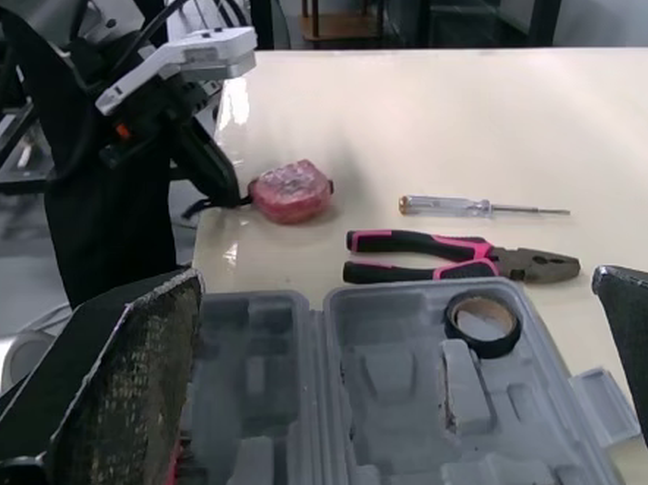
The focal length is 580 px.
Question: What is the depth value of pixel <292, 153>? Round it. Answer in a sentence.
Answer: In this image, the depth of pixel <292, 153> is roughly 0.51 meters.

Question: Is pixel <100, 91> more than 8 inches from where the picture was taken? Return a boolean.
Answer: true

